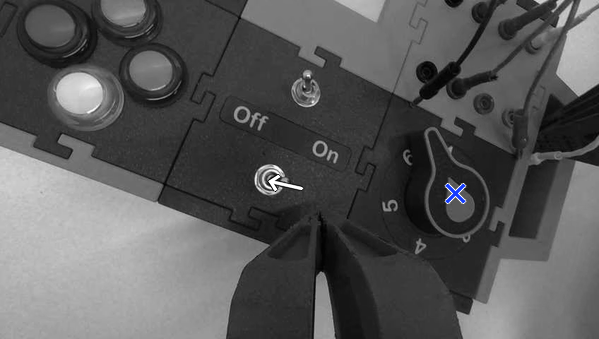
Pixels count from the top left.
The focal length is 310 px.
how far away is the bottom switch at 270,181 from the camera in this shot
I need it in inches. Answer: Around 6.6 inches.
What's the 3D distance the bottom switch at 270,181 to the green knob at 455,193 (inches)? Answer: Around 4.1 inches.
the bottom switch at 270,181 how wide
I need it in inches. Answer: Around 0.7 inches.
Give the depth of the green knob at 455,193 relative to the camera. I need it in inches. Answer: Around 6.7 inches.
